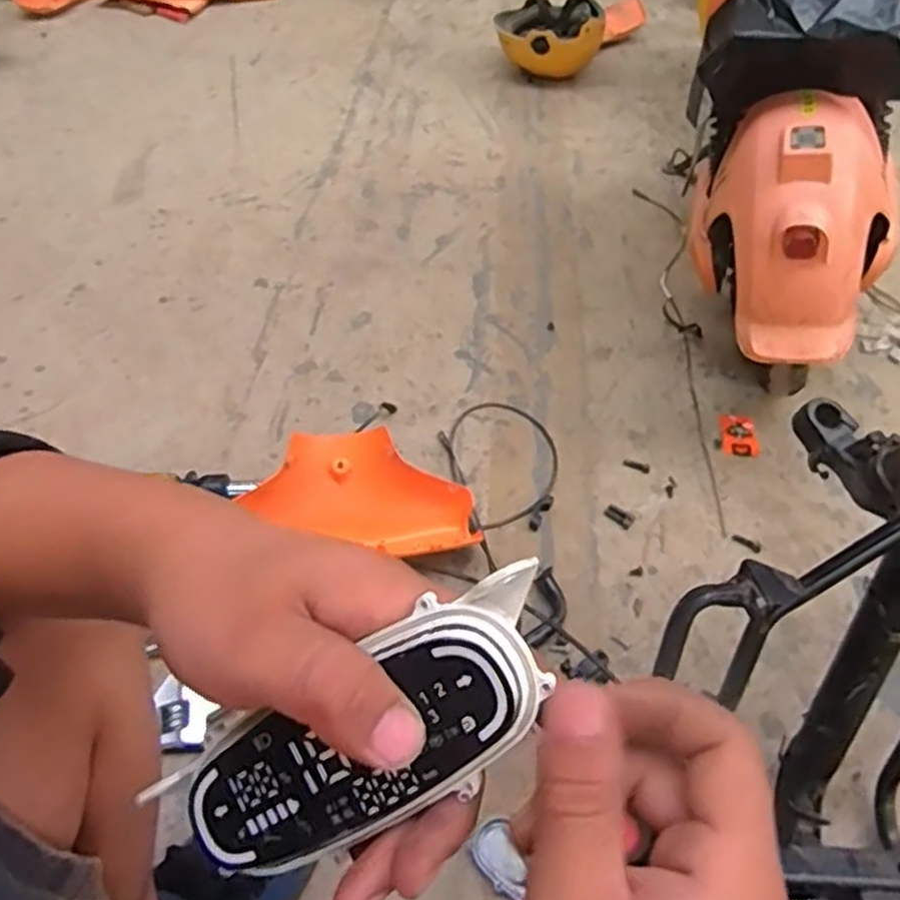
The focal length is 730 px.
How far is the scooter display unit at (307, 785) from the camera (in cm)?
22.7
